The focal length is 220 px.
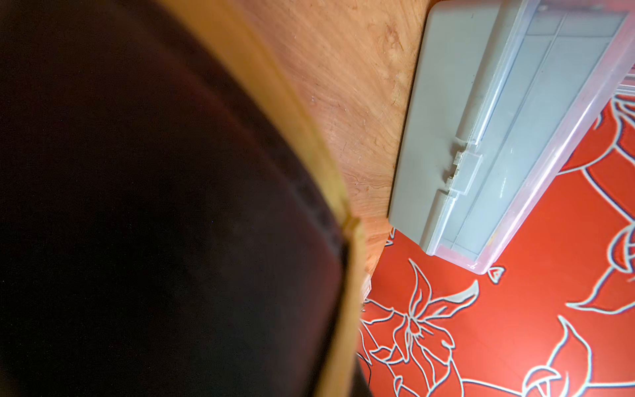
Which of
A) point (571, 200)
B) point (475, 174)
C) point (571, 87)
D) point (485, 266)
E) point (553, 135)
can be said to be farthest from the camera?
point (571, 200)

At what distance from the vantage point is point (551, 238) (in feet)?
1.573

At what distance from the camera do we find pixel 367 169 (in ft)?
1.172

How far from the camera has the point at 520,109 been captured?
28.3cm

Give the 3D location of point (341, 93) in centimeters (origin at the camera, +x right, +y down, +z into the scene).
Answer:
(2.2, -9.9, 23.8)

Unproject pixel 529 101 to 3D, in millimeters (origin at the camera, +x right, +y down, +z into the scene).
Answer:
(260, -106, 275)

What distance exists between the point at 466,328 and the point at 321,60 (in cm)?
69.0

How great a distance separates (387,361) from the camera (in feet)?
2.308

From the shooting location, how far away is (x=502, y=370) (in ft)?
1.751

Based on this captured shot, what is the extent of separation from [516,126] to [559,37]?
93 millimetres

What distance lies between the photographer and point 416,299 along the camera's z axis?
64.1cm

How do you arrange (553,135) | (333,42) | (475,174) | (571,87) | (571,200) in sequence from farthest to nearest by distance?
(571,200), (475,174), (553,135), (571,87), (333,42)

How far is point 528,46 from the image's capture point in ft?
0.833

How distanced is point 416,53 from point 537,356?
658 millimetres

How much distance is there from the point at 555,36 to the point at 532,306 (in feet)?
1.712

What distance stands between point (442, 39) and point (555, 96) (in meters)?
0.148

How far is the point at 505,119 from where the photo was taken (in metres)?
0.294

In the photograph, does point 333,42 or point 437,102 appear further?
point 437,102

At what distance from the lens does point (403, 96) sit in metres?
0.352

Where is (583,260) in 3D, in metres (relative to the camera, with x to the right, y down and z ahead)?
(0.537, 0.129, 0.452)

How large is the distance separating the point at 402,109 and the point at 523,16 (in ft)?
0.531

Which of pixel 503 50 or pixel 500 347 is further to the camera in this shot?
pixel 500 347

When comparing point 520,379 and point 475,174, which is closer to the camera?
point 475,174
